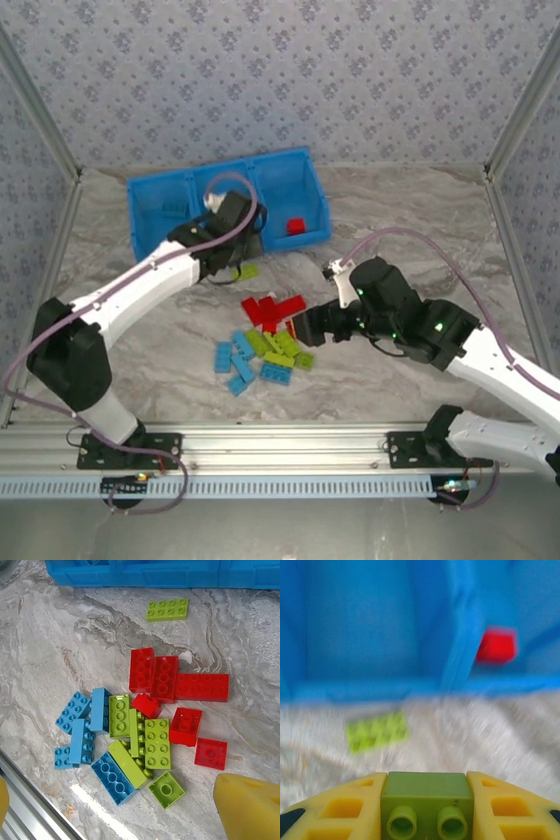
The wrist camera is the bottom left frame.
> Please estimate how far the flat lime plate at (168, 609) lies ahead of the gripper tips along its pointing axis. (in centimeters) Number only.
31
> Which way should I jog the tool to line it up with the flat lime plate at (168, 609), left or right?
right
